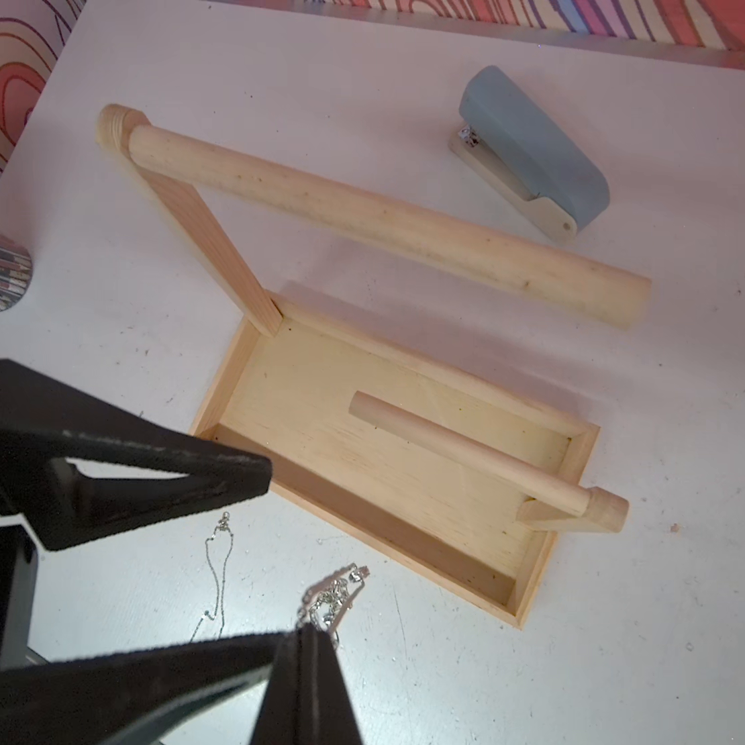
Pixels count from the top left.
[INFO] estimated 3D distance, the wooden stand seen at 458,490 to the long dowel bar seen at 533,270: 25cm.
